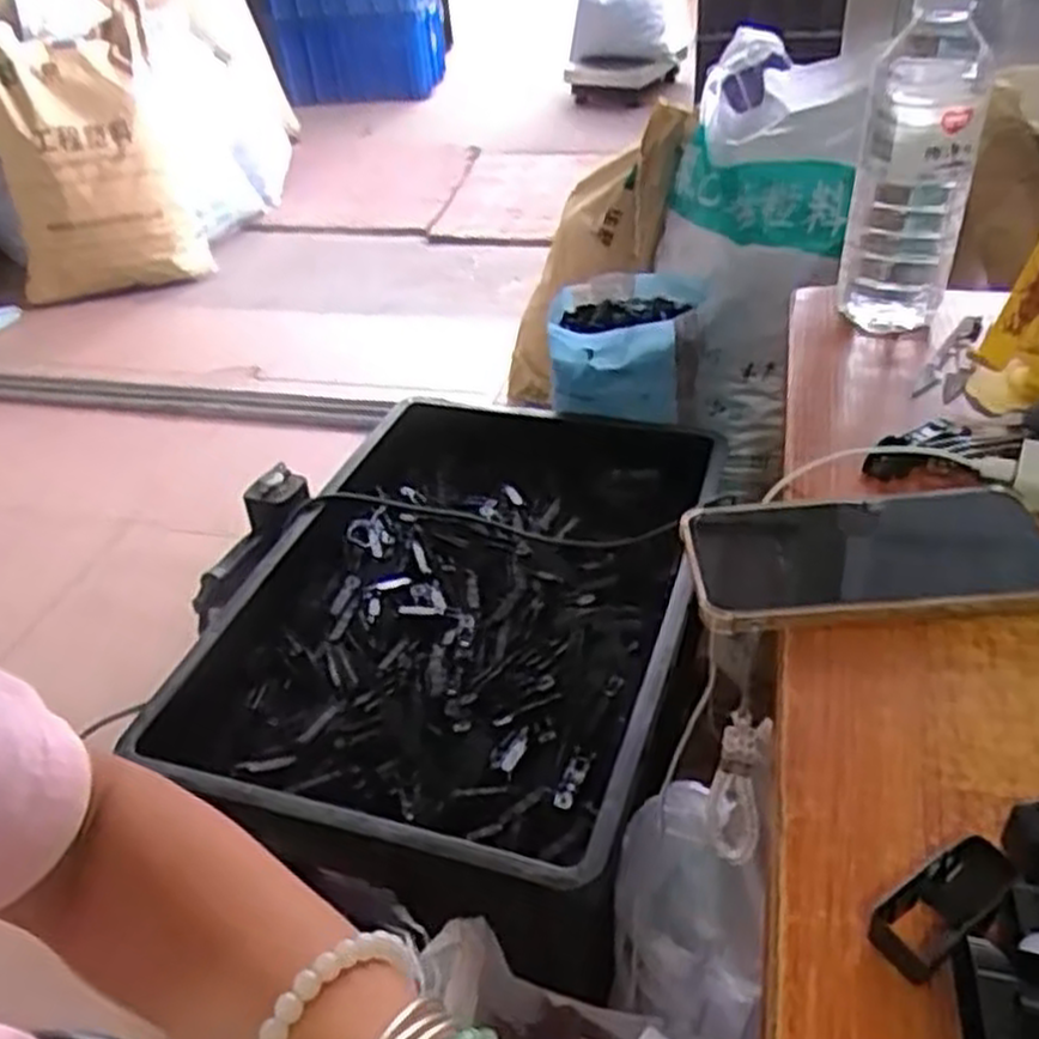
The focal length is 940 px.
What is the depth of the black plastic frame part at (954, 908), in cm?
30.7
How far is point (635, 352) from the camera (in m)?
1.091
